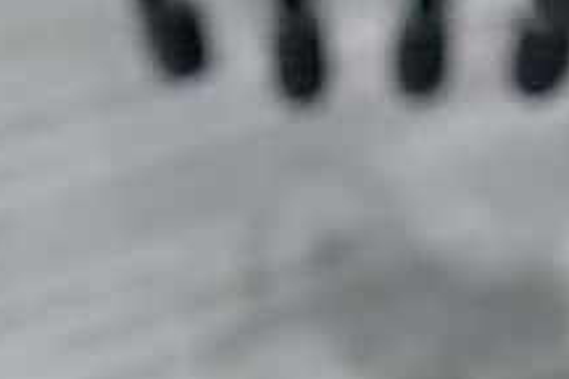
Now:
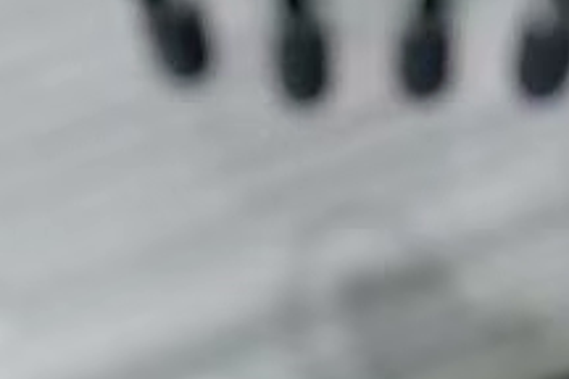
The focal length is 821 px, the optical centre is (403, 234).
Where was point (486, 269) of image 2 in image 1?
out of view
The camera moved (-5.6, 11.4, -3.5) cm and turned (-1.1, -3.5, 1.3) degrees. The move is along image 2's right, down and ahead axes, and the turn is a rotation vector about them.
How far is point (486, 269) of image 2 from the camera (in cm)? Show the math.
Same point in image 1: out of view, so can't triangulate
Estimated depth ≈ 57.0 cm
